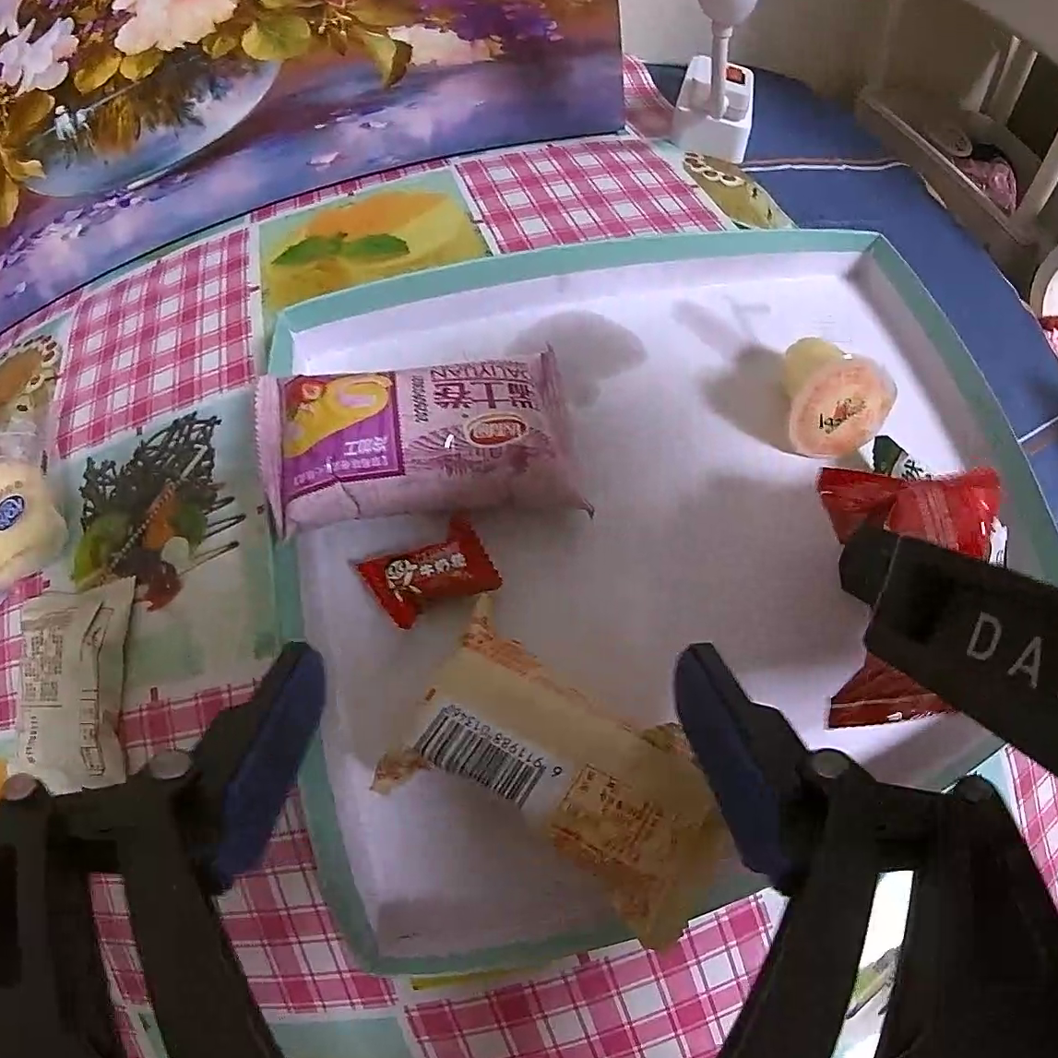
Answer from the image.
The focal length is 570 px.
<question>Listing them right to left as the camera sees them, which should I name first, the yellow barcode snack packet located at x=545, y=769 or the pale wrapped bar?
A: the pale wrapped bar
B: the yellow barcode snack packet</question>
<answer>B</answer>
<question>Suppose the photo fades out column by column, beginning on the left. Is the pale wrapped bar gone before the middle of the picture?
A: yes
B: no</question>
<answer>A</answer>
